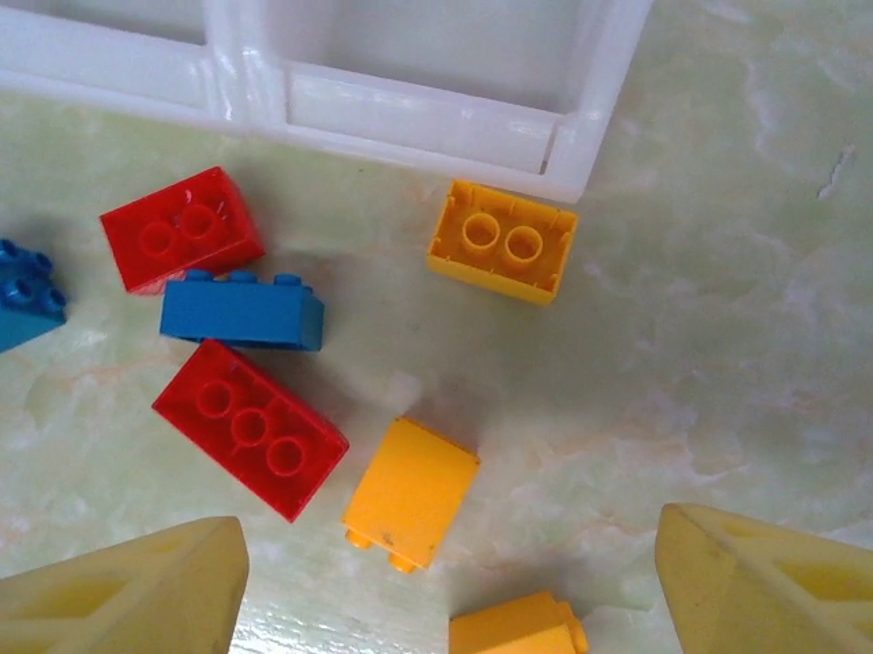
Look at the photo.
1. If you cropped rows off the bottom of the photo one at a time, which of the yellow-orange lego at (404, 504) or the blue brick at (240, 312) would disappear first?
the yellow-orange lego
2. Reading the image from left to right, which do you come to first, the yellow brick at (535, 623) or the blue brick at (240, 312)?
the blue brick
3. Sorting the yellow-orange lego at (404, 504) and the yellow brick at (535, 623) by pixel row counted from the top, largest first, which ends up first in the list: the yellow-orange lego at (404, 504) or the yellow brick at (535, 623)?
the yellow brick
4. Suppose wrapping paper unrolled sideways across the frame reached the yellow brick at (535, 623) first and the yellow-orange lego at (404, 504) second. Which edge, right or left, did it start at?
right
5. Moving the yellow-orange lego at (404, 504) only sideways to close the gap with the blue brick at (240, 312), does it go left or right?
left
